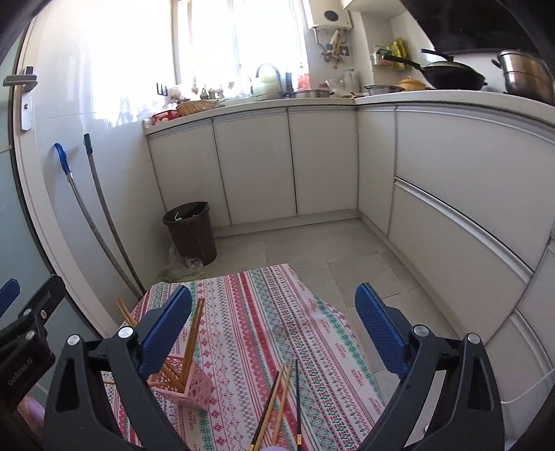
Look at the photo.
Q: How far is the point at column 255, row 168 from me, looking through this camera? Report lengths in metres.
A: 1.157 metres
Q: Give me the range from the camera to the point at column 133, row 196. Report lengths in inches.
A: 34.1 inches
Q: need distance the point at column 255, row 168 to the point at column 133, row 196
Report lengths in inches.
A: 26.4 inches
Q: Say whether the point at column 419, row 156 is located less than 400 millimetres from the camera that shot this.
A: no
